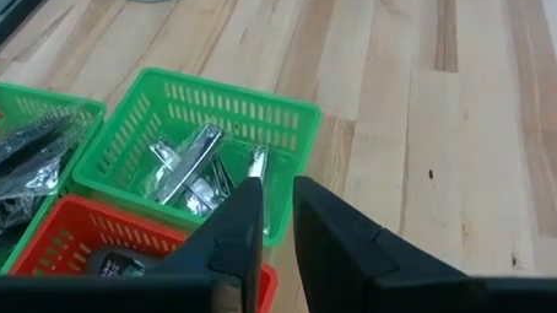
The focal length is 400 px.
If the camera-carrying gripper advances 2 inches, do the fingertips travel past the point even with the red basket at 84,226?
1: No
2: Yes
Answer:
1
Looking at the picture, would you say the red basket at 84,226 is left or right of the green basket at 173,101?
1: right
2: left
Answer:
2
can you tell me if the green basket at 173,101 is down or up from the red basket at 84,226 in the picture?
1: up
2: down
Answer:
1
